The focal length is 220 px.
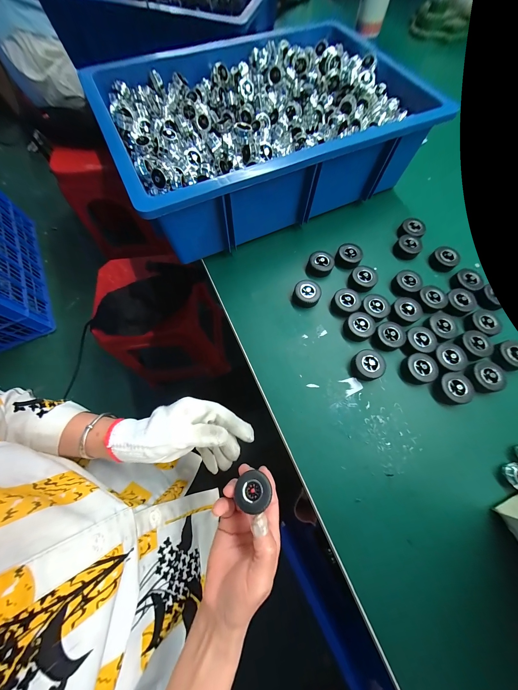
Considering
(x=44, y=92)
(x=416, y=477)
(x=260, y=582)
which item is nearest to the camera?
(x=260, y=582)

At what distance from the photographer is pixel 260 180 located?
0.265 metres

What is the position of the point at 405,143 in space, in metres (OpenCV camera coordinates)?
(0.227, -0.310, 0.343)

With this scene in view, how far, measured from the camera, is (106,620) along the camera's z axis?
0.538 feet

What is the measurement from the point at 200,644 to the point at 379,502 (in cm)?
21.5

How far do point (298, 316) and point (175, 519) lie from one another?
32.5 cm

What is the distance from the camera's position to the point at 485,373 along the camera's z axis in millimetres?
282

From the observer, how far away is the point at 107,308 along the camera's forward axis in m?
0.611

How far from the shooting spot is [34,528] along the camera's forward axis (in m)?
0.166

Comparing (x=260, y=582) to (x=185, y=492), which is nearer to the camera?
(x=260, y=582)

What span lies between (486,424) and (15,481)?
48.9cm

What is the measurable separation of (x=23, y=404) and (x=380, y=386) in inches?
17.69

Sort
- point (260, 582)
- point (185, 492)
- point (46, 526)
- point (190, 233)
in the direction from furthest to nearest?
point (185, 492) → point (190, 233) → point (260, 582) → point (46, 526)

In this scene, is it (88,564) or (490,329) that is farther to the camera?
(490,329)

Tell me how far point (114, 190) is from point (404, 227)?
1.147 meters

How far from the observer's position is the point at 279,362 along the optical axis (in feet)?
0.948

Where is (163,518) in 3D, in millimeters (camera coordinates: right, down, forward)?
(-123, 224, 288)

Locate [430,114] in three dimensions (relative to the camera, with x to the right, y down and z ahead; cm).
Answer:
(24.7, -33.3, 32.0)

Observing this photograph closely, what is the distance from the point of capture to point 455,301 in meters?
0.323

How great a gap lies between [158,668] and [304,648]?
3.197ft

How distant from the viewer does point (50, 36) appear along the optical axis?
1.051m

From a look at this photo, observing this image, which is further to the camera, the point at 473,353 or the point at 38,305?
the point at 38,305

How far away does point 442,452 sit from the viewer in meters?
0.259
